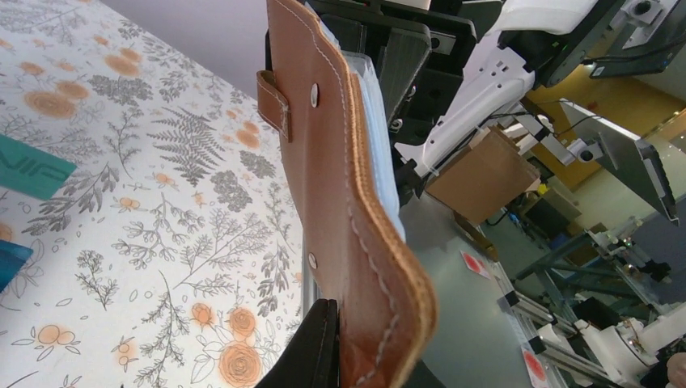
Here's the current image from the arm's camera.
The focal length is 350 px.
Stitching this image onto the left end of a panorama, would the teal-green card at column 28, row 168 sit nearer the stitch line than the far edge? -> no
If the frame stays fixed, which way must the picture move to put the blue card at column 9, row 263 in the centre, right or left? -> right
